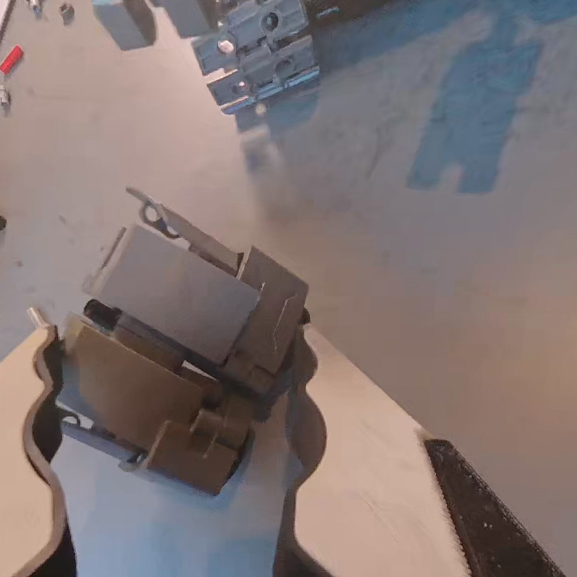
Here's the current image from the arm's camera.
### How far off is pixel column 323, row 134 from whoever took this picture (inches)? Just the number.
8.2

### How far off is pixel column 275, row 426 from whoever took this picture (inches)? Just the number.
6.8

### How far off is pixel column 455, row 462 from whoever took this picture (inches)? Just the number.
3.6

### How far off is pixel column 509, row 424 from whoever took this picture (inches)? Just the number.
6.2

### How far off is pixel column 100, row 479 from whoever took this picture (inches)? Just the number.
7.0

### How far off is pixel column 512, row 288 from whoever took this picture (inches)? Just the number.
6.8

